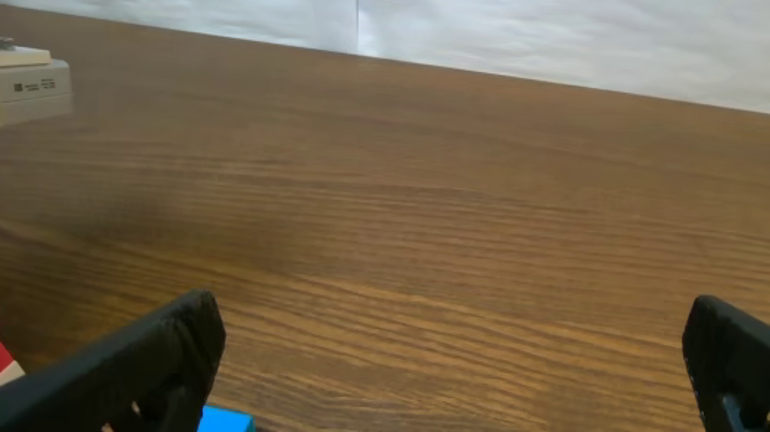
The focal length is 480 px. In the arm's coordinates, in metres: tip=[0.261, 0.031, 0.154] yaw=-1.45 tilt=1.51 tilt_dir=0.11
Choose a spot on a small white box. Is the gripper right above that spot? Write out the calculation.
Small white box: pixel (24, 83)
Going straight down, the gripper lands: below the image
Offset right in the image: about -0.186 m
Offset up in the image: about 0.125 m
Image right, in the arm's axes = (cos(yaw), sin(yaw)) = (cos(-1.45), sin(-1.45)) = (0.121, -0.993)
Image up, in the arm's axes = (-sin(yaw), cos(yaw)) = (0.993, 0.121)
Move = offset right * image right + offset up * image up = -0.186 * (0.121, -0.993) + 0.125 * (0.993, 0.121) = (0.102, 0.200) m
Goal = tip + move = (0.261, 0.031) + (0.102, 0.200) = (0.363, 0.231) m
Distance to move = sqrt(0.102^2 + 0.200^2) = 0.225 m
Lined up (within 0.02 m)? 0.225 >= 0.02, so no
